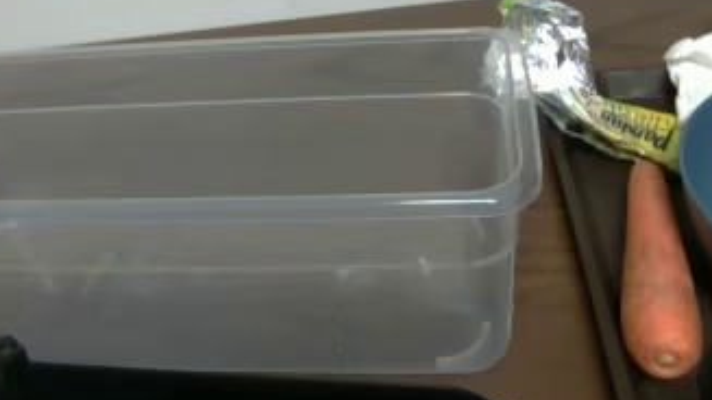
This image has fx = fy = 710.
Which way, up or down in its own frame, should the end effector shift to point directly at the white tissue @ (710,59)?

down

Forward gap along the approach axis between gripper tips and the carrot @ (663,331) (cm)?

12.7 cm

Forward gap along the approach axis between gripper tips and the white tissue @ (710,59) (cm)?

32.7 cm

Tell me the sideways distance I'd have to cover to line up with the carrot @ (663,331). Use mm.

right 107 mm

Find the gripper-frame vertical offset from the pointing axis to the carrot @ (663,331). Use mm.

down 110 mm

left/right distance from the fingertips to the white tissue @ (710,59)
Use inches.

right 8.0 in

